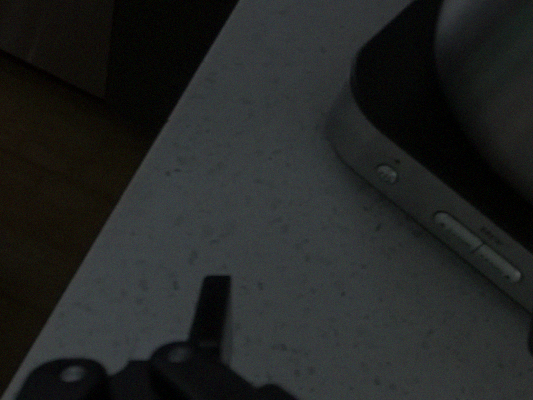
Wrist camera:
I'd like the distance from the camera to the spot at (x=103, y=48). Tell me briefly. Roughly 45 inches from the viewpoint.
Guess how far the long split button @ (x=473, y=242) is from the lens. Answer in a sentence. I'd estimate 9 inches.
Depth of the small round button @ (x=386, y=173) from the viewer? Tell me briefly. Approximately 9 inches.
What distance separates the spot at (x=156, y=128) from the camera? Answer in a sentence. I'd say 51 inches.
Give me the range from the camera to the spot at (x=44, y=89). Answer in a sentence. I'd estimate 51 inches.
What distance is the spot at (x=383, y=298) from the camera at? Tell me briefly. 9 inches.
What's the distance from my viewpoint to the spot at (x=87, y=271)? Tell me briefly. Close to 8 inches.
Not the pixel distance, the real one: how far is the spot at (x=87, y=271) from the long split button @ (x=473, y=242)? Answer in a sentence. It's about 6 inches.
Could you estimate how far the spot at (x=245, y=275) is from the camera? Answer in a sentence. The camera is 9 inches from the spot at (x=245, y=275).
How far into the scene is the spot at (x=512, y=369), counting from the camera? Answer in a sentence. I'd say 9 inches.
